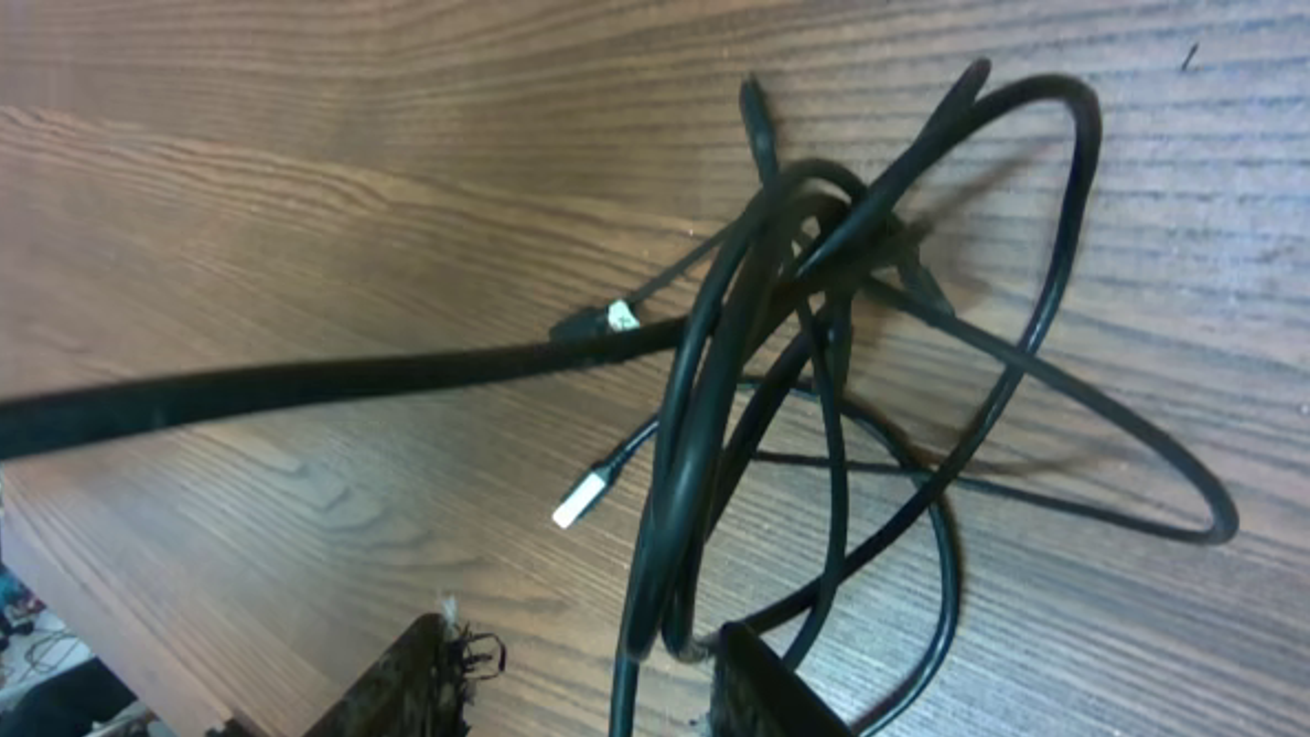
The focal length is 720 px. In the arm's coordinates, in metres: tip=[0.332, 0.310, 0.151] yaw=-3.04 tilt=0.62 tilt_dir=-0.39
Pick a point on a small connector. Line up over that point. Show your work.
Small connector: pixel (587, 493)
Going straight down, the gripper lands at: (865, 442)
Error right in the image ≈ -0.105 m
Error up in the image ≈ -0.033 m
Image right, in the arm's axes = (cos(yaw), sin(yaw)) = (cos(-3.04), sin(-3.04)) = (-0.995, -0.101)
Image up, in the arm's axes = (-sin(yaw), cos(yaw)) = (0.101, -0.995)
Move = error right × image right + error up × image up = -0.105 × (-0.995, -0.101) + (-0.033) × (0.101, -0.995) = (0.101, 0.043) m
Goal = tip + move = (0.332, 0.310) + (0.101, 0.043) = (0.433, 0.353) m
Length of the move = √(0.101² + 0.043²) = 0.110 m
Already lined up (within 0.02 m)? 0.110 ≥ 0.02, so no
